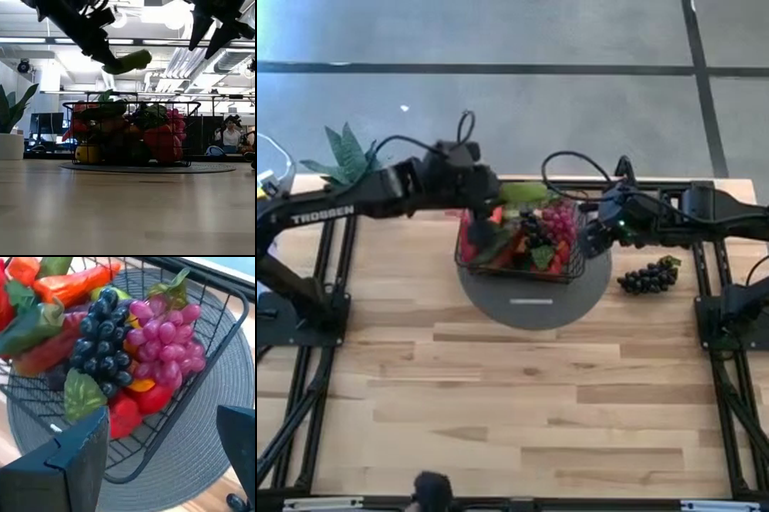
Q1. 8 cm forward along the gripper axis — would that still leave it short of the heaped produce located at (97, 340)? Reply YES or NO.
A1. YES

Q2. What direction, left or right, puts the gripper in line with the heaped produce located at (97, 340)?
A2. left

